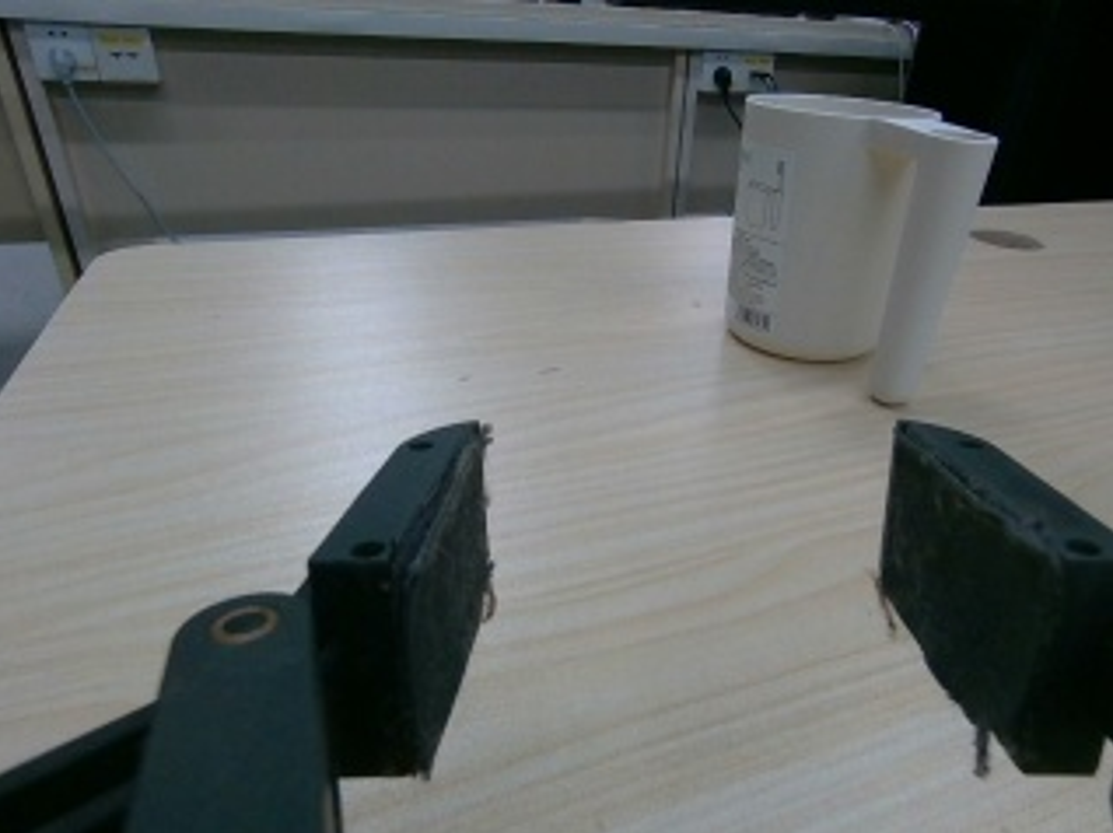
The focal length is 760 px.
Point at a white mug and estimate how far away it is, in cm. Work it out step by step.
Location: (859, 173)
Edge pixels: (736, 200), (952, 271)
Span in pixels = sqrt((952 - 736)^2 + (271 - 200)^2) = 227 px
Physical span ≈ 8.9 cm
Distance = focal length * physical span / span in pixels = 760 * 8.9 / 227 = 29.8 cm
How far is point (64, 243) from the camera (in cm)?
131.6
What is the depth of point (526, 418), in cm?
26.9
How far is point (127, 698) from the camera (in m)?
0.157
